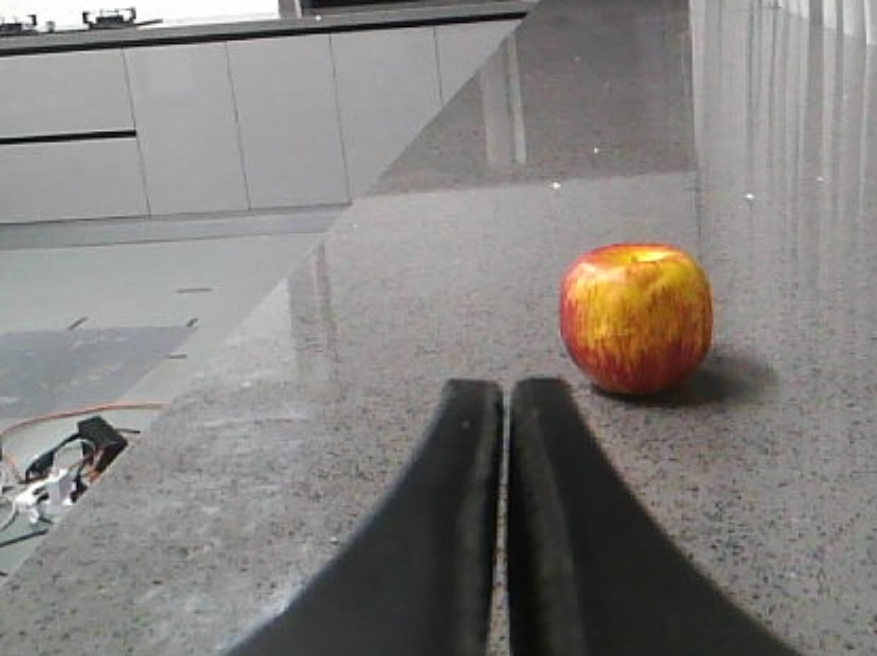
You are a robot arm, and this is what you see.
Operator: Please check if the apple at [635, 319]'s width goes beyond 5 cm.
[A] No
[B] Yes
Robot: [B]
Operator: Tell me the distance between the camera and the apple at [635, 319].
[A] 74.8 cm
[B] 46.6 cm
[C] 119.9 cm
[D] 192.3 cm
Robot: [B]
